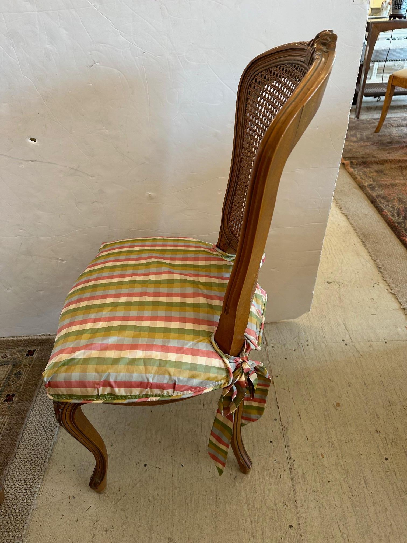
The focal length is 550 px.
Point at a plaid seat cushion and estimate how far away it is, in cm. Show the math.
Pixel: (146, 323)
Opposite edges: (45, 382), (232, 265)
Size in pixels = √((232 − 45)² + (382 − 265)²) = 221 px
True size ≈ 45.4 cm
Distance = focal length × true size ÷ size in pixels = 550 × 45.4 ÷ 221 = 113.0 cm
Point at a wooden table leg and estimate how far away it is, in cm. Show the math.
Pixel: (365, 64)
Opposite edges: (356, 118), (373, 24)
Size in pixels = √((373 − 356)² + (118 − 24)²) = 96 px
True size ≈ 59.5 cm
Distance = focal length × true size ÷ size in pixels = 550 × 59.5 ÷ 96 = 340.9 cm
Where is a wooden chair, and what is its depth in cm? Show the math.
Pixel: (236, 288)
Opposite edges: (89, 483), (333, 34)
Size in pixels = √((333 − 89)² + (483 − 34)²) = 511 px
True size ≈ 101.6 cm
Distance = focal length × true size ÷ size in pixels = 550 × 101.6 ÷ 511 = 109.4 cm
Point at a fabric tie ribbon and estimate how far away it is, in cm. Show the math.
Pixel: (232, 396)
Opposite edges: (217, 470), (258, 347)
Size in pixels = √((258 − 217)² + (470 − 347)²) = 130 px
True size ≈ 28.2 cm
Distance = focal length × true size ÷ size in pixels = 550 × 28.2 ÷ 130 = 119.3 cm
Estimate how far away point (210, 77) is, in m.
1.315
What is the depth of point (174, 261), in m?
1.298
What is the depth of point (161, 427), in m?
1.501
